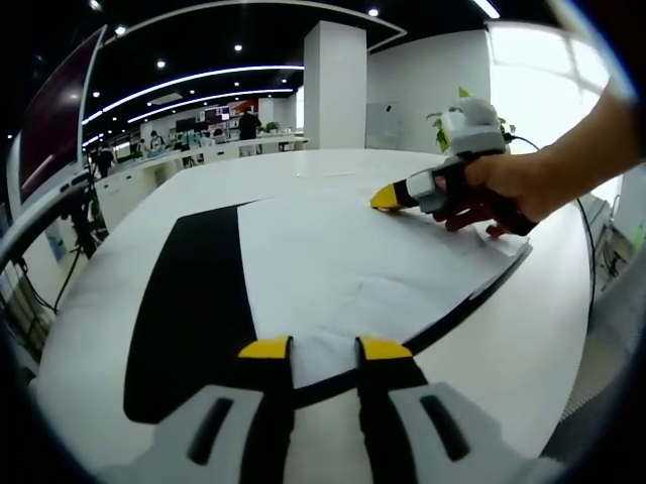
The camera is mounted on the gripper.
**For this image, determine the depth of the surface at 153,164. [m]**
1.61 m.

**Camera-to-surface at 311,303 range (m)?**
0.15 m from the camera.

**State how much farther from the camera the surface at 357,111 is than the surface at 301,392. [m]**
My estimate is 2.48 m.

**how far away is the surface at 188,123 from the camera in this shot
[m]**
3.98 m or so.

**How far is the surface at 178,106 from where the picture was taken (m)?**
4.53 m or so.

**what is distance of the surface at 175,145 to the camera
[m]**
Maybe 4.14 m.

